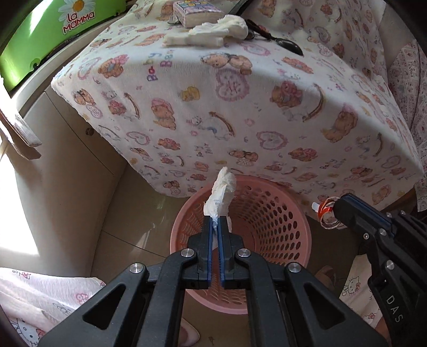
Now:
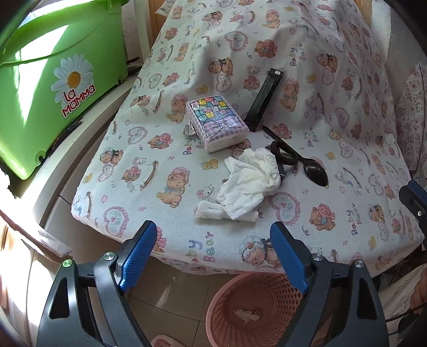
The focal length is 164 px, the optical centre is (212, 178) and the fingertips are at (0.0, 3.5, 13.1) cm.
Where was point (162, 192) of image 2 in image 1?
[138, 43]
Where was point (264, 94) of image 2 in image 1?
[243, 1]
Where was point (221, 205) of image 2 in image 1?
[187, 33]
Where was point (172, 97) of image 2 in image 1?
[163, 4]
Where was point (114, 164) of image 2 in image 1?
[101, 45]
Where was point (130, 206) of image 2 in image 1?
[106, 54]
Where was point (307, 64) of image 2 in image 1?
out of view
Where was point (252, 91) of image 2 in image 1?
[233, 2]
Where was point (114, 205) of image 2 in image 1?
[92, 58]
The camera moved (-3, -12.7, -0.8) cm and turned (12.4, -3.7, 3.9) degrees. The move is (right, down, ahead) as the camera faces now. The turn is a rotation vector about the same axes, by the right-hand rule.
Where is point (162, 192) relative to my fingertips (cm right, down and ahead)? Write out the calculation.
In image 1: (138, 43)
Lens distortion: too large to triangulate
Depth ≈ 16.1 cm
Right of the camera ≈ -5.0 cm
Down from the camera ≈ 1.5 cm
Offset = (right, down, depth) − fingertips = (-5.0, 1.5, 16.1) − (0.0, 3.5, 13.1) = (-5.0, -2.0, 3.0) cm
Would closing now pinch that exact spot? no
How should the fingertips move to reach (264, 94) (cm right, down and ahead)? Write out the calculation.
In image 1: (243, 1)
Lens distortion: too large to triangulate
Depth ≈ 19.8 cm
Right of the camera ≈ 7.2 cm
Down from the camera ≈ -11.6 cm
Offset = (right, down, depth) − fingertips = (7.2, -11.6, 19.8) − (0.0, 3.5, 13.1) = (7.2, -15.1, 6.7) cm
Would closing now pinch that exact spot? no
